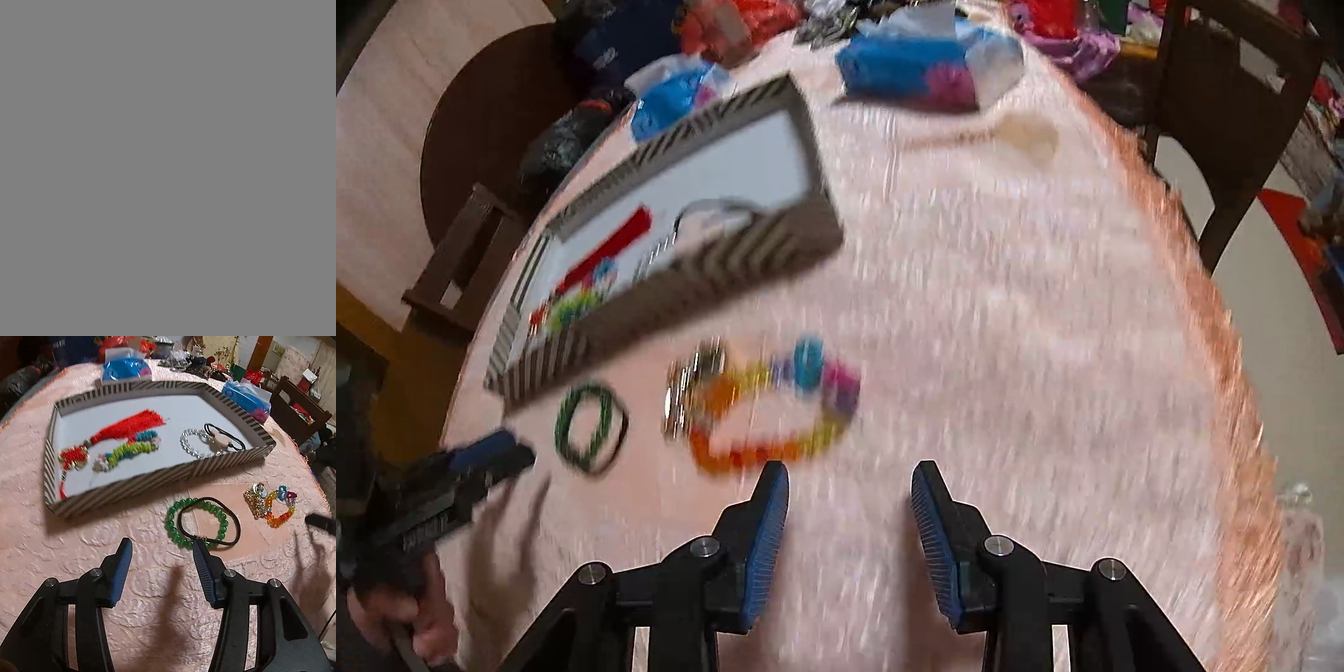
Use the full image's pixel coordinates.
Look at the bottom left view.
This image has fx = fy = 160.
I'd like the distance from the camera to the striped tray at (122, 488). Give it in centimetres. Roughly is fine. Its depth is about 14 centimetres.
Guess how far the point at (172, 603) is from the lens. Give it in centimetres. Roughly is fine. Roughly 12 centimetres.
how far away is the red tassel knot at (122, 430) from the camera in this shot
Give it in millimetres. 205 millimetres, roughly.
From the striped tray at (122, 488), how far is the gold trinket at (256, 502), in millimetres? They're about 163 millimetres apart.
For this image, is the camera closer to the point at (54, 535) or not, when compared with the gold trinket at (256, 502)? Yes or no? yes
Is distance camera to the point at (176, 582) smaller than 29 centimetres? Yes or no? yes
